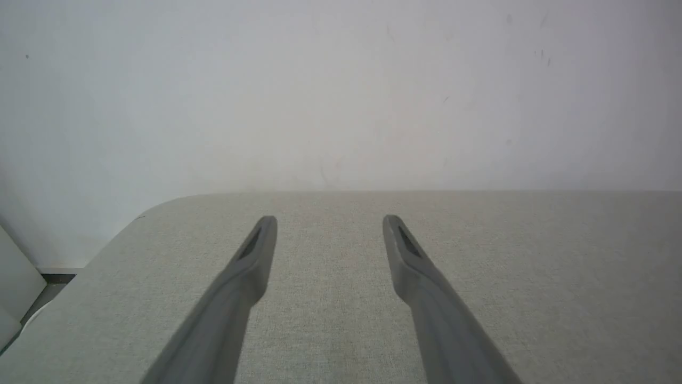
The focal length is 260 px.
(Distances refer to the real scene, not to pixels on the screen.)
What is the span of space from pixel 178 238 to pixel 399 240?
32.2 centimetres

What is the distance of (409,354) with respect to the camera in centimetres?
18.5

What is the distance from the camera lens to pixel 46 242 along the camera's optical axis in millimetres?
658

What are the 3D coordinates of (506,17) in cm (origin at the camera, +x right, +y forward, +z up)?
(28.1, 42.7, 28.2)

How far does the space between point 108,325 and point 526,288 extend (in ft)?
1.21

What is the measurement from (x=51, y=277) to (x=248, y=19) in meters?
0.92

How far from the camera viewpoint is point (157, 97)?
483 mm

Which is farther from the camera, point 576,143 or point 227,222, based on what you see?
point 576,143

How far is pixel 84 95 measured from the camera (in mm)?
477

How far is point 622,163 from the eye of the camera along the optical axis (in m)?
0.57

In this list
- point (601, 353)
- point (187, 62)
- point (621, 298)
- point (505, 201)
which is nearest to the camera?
point (601, 353)

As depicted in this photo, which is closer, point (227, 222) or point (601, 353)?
point (601, 353)

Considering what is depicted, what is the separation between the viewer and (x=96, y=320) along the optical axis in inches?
8.81

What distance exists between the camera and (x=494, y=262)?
0.861ft

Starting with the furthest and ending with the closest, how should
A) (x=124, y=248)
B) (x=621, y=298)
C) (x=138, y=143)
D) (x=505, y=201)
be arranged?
(x=138, y=143), (x=505, y=201), (x=124, y=248), (x=621, y=298)

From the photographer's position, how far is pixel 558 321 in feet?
0.66

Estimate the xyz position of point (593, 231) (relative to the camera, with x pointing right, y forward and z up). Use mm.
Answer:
(314, 313, -55)

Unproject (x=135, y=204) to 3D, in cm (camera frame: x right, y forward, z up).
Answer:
(-47.2, 60.0, -4.1)

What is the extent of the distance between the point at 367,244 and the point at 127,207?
24.09 inches

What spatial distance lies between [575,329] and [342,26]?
480 mm

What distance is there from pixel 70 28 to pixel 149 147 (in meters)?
0.23

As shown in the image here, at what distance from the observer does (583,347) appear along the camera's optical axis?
0.18 m

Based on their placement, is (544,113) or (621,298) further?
(544,113)
